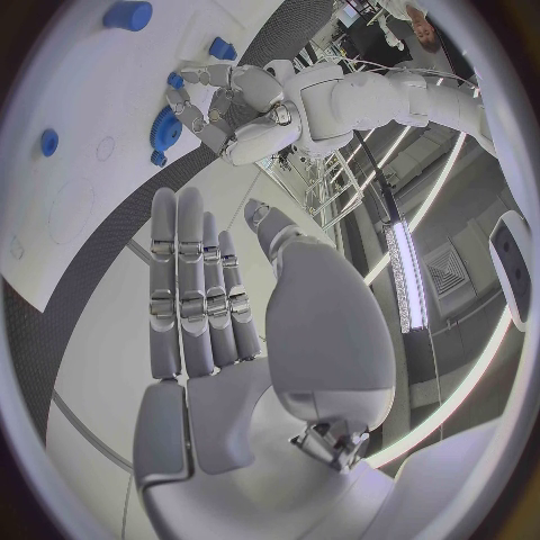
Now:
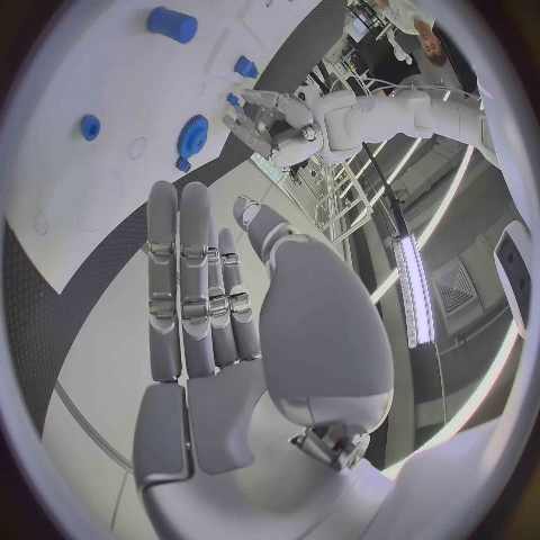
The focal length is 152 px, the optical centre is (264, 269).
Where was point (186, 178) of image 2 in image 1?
[165, 172]
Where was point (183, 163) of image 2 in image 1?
[159, 157]
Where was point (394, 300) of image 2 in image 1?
[386, 284]
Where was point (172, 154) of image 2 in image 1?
[146, 149]
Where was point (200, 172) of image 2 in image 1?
[180, 164]
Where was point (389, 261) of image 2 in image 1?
[381, 245]
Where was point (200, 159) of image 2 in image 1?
[178, 150]
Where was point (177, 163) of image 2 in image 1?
[152, 158]
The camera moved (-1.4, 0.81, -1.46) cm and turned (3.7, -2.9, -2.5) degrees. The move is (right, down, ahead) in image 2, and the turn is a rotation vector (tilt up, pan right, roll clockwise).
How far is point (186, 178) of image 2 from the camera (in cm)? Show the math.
In image 1: (165, 172)
Lens distortion: too large to triangulate
Estimated depth ≈ 28.5 cm
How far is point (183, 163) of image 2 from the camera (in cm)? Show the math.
In image 1: (159, 157)
Lens distortion: too large to triangulate
Estimated depth ≈ 20.9 cm
